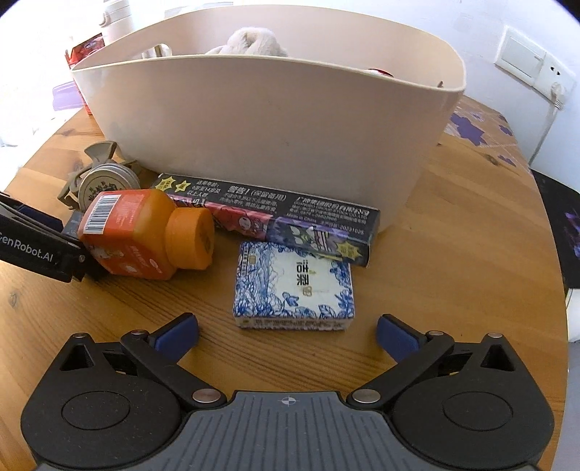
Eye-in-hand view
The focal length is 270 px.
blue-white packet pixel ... (295, 286)
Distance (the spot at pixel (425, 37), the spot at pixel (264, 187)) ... 20 cm
